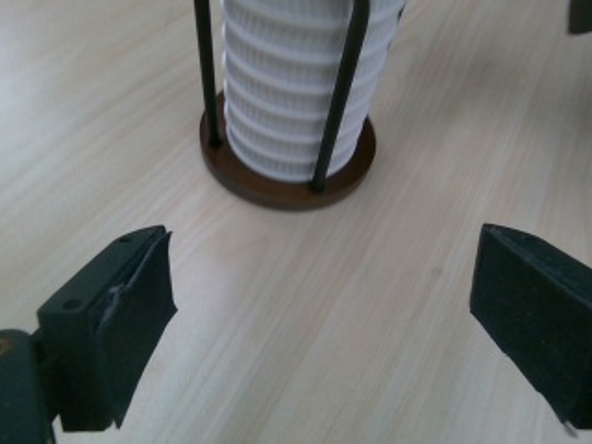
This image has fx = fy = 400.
Please tell me whether the point at <546, 232> or the point at <184, 345> is farther from the camera.
the point at <546, 232>
Please tell me whether the point at <574, 156> or the point at <293, 39> is farther from the camera.
the point at <574, 156>
Please tell me whether the point at <95, 95> or the point at <241, 39> is farther from the camera.
the point at <95, 95>
I need to know: is the point at <280, 345> over 38 centimetres from the camera?
no
Find the distance between the point at <546, 232> and the point at <574, 156>. Measure in cm. Roughly is fine.
8 centimetres
